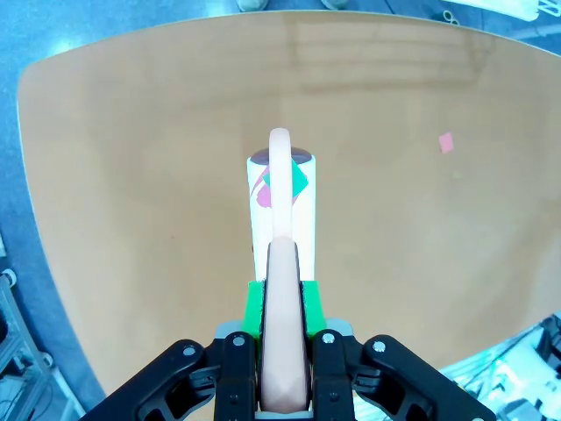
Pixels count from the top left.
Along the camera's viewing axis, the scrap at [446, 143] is 0.39 m out.
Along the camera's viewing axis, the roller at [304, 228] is 0.19 m out.
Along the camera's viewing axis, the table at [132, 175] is 0.34 m out.
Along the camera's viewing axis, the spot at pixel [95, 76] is 0.30 m out.
